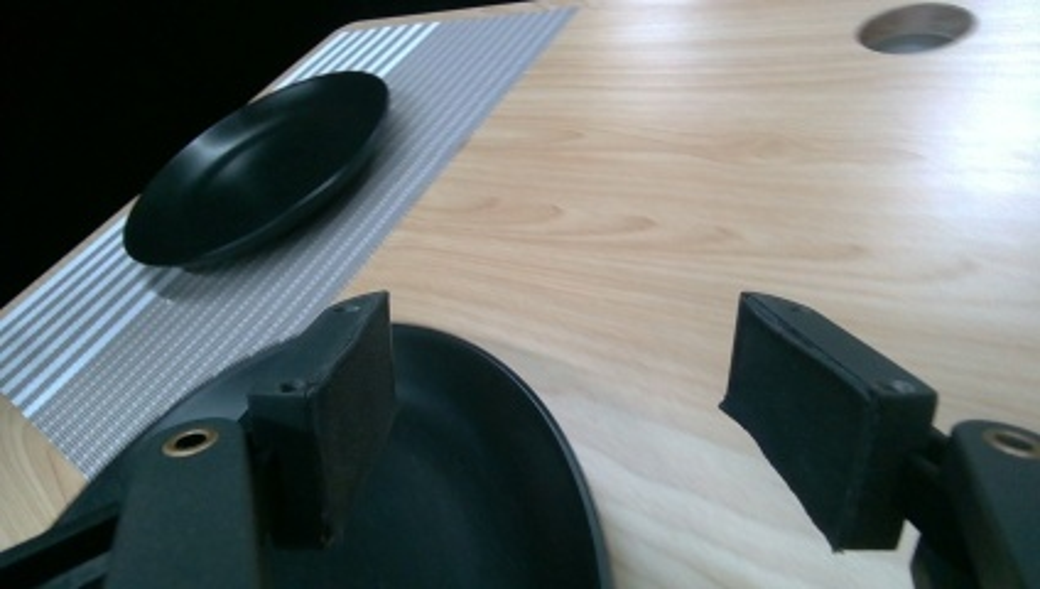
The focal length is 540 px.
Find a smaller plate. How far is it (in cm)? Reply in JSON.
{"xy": [273, 163], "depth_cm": 41.5}
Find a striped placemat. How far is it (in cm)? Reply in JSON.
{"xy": [128, 330], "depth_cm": 34.2}
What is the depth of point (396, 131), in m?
0.39
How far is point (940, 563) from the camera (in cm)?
6.2
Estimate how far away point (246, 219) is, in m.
0.37
